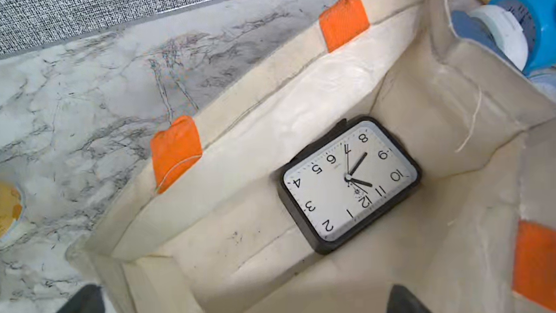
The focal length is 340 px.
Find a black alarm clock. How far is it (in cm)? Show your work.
Pixel: (351, 185)
Opposite edges: (293, 218), (397, 141)
Size in pixels = √((397 − 293)² + (218 − 141)²) = 129 px
Physical size ≈ 15.6 cm
Distance = focal length × physical size ÷ size in pixels = 340 × 15.6 ÷ 129 = 41.1 cm
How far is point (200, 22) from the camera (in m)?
0.57
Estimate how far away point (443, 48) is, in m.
0.25
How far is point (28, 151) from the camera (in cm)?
48.2
